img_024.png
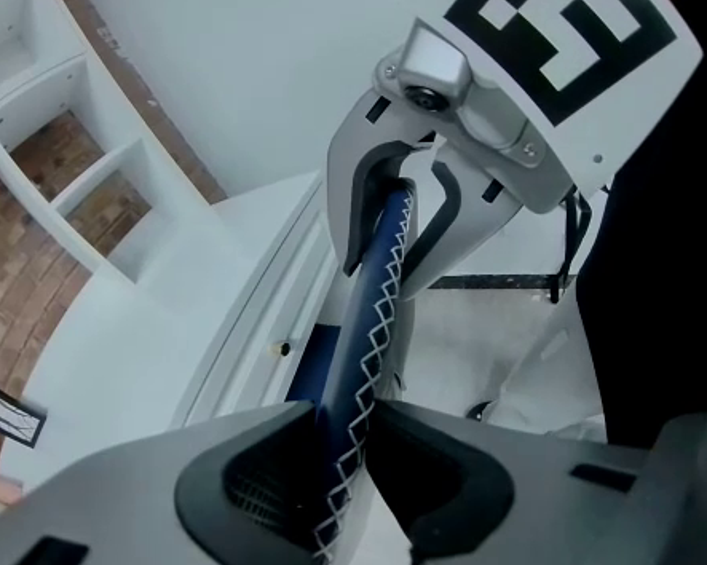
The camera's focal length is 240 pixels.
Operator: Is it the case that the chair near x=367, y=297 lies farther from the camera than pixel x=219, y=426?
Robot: Yep
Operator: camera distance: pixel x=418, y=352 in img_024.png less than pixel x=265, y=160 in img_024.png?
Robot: Nope
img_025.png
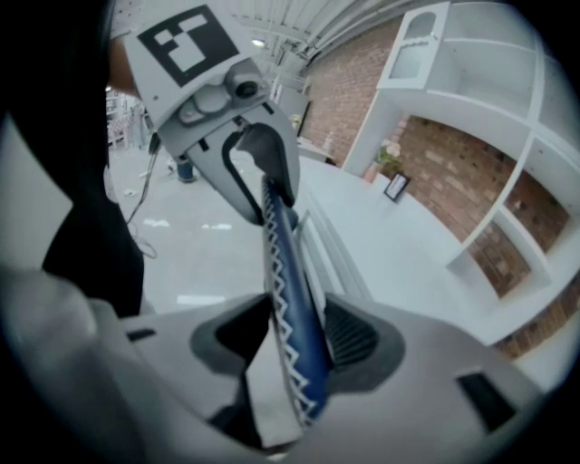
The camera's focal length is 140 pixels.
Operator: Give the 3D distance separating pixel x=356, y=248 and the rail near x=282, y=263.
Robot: ~20.3 centimetres
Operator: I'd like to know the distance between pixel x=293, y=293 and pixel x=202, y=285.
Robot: ~92.8 centimetres
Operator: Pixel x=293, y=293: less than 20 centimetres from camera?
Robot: Yep
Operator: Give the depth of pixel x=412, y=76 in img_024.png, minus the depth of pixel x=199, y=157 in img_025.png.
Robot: -2.5 centimetres
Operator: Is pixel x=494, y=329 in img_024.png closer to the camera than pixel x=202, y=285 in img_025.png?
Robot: Nope
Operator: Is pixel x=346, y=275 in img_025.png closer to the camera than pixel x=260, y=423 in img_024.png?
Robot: Nope
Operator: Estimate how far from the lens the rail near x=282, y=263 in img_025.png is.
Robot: ~8.4 centimetres
